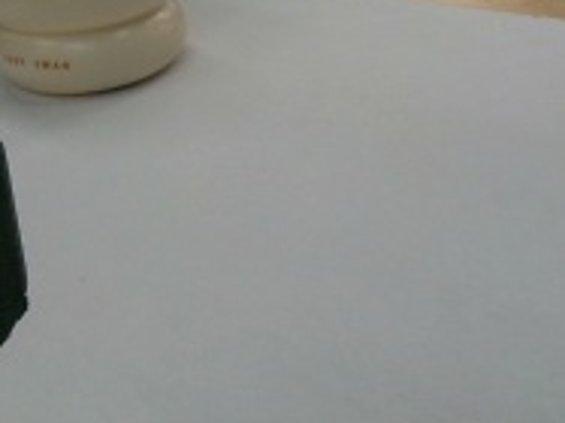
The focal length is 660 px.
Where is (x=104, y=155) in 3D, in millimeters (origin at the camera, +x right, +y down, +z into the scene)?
(-77, -24, 284)

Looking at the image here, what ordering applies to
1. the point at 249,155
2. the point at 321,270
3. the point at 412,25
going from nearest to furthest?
the point at 321,270
the point at 249,155
the point at 412,25

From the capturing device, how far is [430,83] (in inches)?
12.82

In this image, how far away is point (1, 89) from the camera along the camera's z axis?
34.6 centimetres

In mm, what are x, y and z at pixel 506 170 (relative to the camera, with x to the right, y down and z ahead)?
(88, -16, 257)

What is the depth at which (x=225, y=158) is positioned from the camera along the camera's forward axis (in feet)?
0.911

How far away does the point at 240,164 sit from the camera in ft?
0.895

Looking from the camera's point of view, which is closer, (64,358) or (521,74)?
(64,358)

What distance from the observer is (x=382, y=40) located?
377 mm

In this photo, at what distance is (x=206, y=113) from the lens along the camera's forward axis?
1.022ft

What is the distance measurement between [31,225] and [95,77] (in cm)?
10.3

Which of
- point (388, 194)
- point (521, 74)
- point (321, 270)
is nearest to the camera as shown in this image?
point (321, 270)

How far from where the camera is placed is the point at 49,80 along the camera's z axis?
32.0 cm

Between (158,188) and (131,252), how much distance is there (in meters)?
0.038

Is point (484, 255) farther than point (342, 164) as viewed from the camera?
No

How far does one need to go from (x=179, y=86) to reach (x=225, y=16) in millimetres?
105

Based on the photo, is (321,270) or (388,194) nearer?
(321,270)

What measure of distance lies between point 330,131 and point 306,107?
28 millimetres

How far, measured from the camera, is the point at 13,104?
329 millimetres

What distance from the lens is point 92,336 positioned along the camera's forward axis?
199 mm

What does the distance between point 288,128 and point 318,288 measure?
0.107m

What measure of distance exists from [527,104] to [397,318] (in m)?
0.155

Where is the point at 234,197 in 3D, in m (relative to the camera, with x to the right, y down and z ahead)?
(-0.018, -0.006, 0.254)
